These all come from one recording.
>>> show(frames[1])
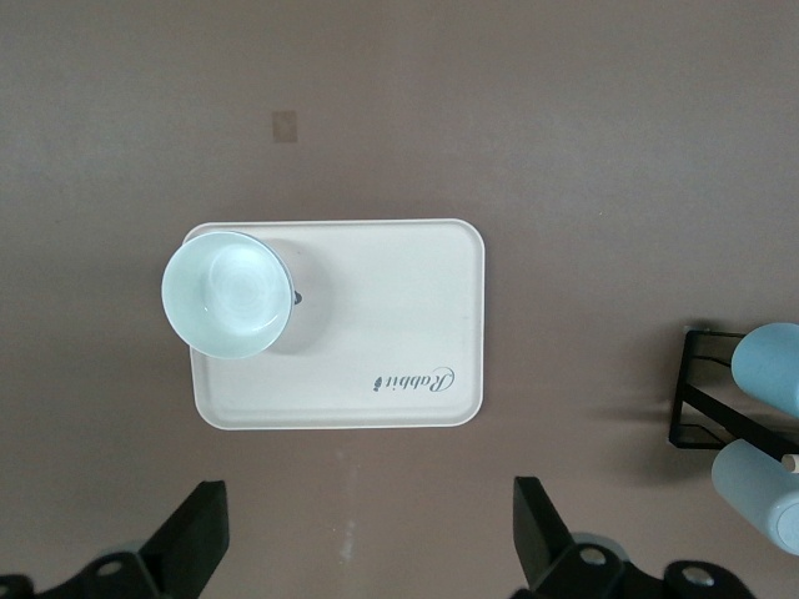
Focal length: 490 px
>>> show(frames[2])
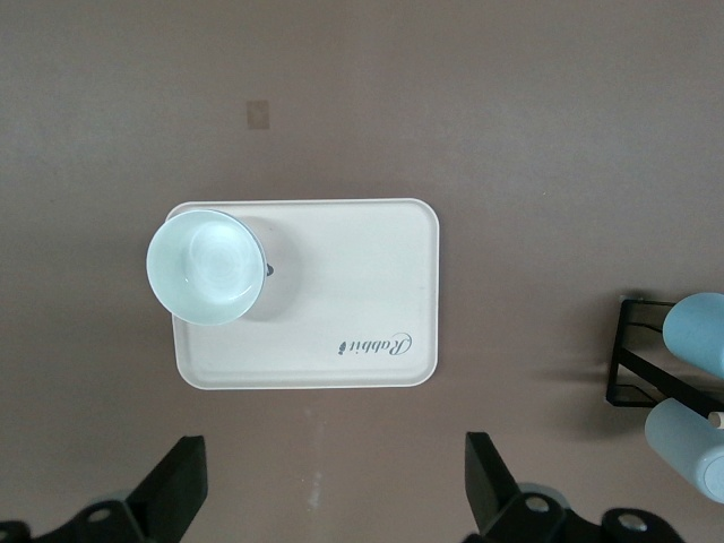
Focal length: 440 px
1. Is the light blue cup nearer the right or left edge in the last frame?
left
